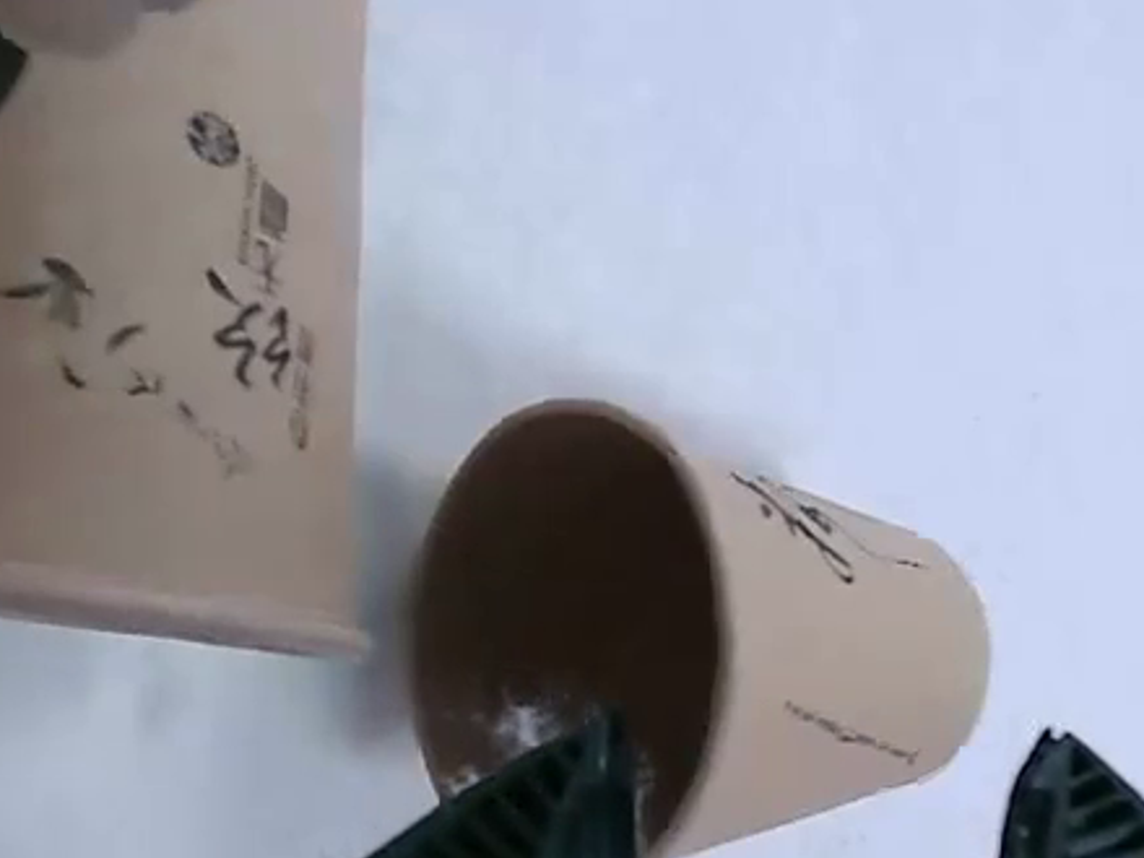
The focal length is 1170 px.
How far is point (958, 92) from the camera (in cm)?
27.9
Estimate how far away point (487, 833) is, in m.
0.111
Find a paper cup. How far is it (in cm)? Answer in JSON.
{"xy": [786, 646], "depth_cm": 15.3}
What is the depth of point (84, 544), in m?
0.104
